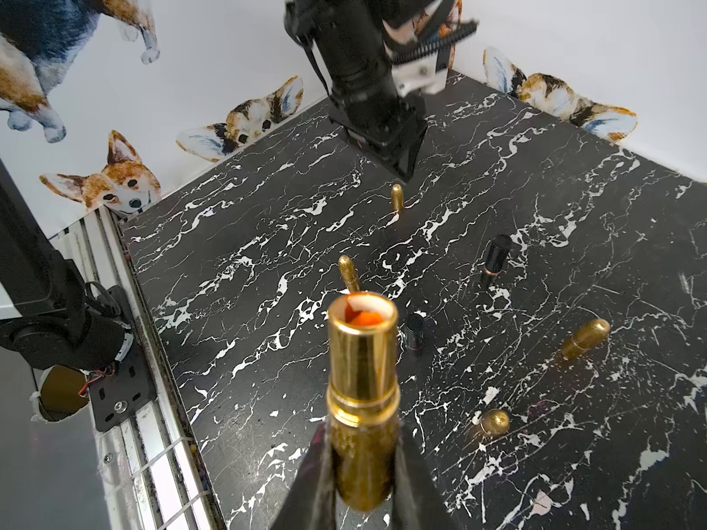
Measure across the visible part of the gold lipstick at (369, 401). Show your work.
Actual size ≈ 1.8 cm
Edge pixels: (326, 401), (399, 401)
Size in pixels = 399 − 326 = 73 px
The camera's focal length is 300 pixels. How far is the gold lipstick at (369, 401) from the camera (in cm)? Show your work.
Depth = focal length × actual size / size in pixels = 300 × 1.8 / 73 = 7.4 cm
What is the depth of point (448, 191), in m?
0.47
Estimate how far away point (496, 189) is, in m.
0.46
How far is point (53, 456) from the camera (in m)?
0.35
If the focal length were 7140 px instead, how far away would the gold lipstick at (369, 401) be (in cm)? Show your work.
Depth = focal length × actual size / size in pixels = 7140 × 1.8 / 73 = 176.1 cm
